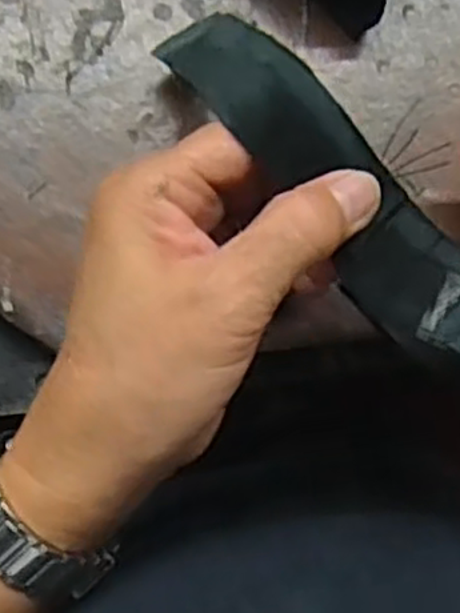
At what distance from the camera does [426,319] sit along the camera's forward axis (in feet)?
0.83

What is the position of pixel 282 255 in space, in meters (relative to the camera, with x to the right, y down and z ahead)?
(0.014, -0.013, 0.227)

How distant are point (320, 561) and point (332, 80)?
174 mm

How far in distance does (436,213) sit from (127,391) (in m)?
0.15

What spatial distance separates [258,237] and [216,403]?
46mm

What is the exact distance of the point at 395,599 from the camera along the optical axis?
25.5 centimetres

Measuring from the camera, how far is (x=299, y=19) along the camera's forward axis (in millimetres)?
325

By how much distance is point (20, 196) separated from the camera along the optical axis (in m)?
0.30

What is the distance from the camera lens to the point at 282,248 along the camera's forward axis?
0.23 m

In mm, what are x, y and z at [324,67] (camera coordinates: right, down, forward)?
(35, -88, 322)

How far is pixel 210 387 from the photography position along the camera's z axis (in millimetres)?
231

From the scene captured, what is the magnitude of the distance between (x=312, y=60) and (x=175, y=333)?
145 millimetres

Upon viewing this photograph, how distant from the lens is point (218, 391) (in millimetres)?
232

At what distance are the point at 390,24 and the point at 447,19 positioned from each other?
2.3 centimetres

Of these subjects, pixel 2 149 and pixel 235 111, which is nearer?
pixel 235 111

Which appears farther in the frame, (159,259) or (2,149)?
(2,149)

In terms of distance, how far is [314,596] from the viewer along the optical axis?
25.9 cm

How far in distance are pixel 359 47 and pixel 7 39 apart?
0.419 feet

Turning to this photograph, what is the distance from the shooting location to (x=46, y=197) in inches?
12.05

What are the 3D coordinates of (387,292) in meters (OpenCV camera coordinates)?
(0.047, -0.004, 0.253)
